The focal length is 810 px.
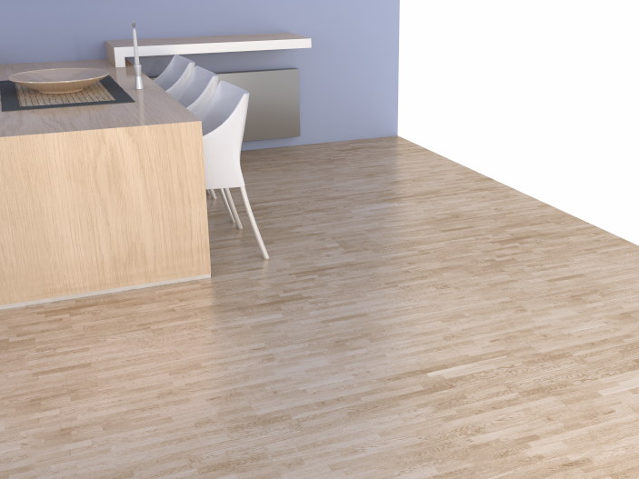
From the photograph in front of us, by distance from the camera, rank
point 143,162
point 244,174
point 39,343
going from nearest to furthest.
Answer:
point 39,343
point 143,162
point 244,174

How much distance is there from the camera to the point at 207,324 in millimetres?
3212

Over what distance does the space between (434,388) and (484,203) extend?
2164 mm

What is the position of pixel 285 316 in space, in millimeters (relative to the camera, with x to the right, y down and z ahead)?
(-135, 312, 3269)

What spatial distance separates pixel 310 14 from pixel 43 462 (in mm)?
4219

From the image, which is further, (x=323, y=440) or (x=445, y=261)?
(x=445, y=261)

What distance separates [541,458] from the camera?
2.33m

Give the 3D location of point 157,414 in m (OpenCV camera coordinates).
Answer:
(-0.52, 0.56, 2.60)

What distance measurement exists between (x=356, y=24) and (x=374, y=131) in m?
0.84

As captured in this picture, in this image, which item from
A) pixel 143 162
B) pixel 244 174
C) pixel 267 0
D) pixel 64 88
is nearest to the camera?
pixel 143 162

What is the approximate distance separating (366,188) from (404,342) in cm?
208

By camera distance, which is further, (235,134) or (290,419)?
(235,134)

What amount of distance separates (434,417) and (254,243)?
178cm

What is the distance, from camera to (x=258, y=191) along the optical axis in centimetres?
497

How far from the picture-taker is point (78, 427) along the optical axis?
2.54 m

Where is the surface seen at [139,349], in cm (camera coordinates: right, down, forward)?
(-67, 41, 303)

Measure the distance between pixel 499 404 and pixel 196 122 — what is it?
1718 mm

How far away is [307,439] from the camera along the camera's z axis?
2451 mm

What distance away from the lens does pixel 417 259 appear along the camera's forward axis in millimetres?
3841

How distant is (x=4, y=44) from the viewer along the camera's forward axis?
5217mm

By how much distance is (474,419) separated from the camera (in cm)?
253

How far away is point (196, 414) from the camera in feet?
8.52

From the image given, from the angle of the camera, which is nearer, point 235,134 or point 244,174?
point 235,134
